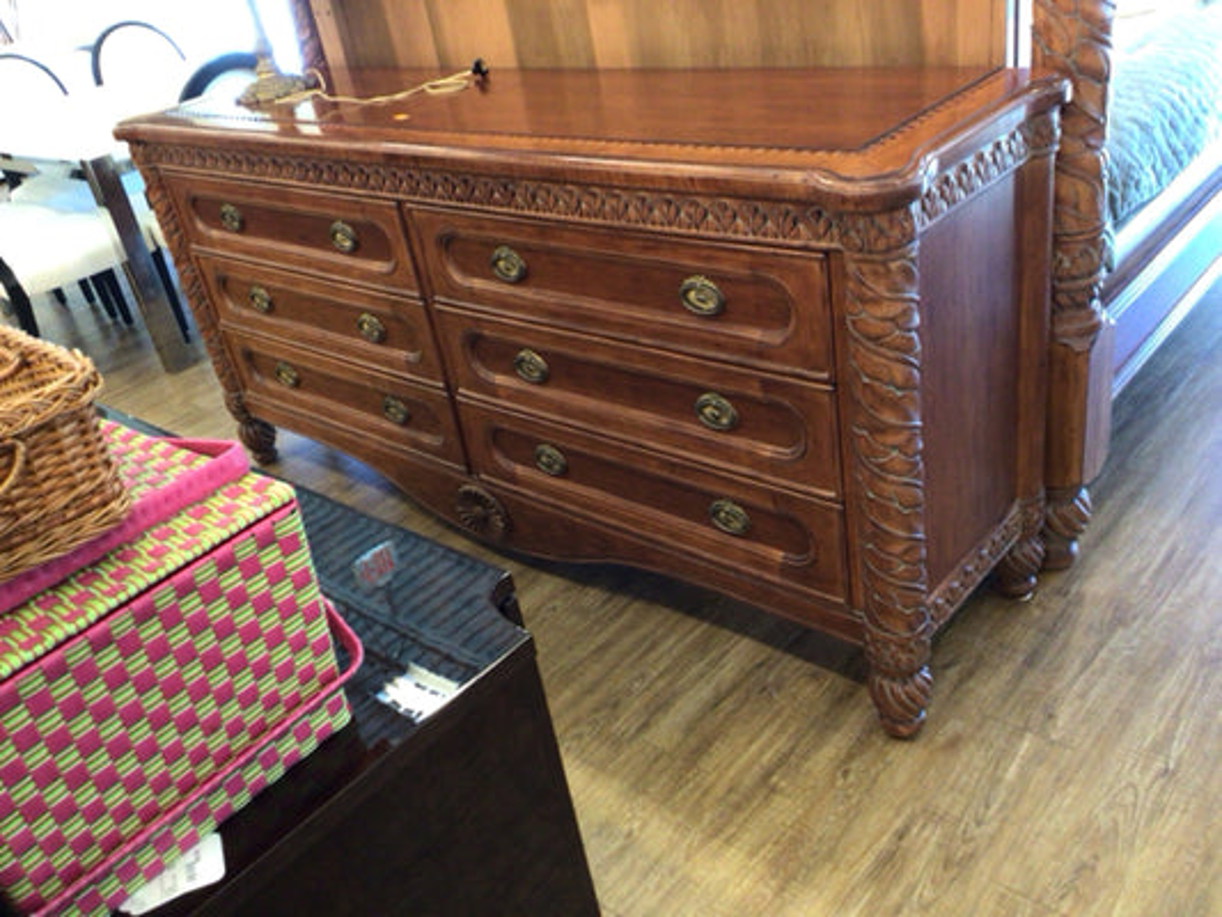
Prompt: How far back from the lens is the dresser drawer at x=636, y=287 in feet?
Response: 8.2 ft

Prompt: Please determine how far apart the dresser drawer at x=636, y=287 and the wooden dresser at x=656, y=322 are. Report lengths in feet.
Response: 0.2 ft

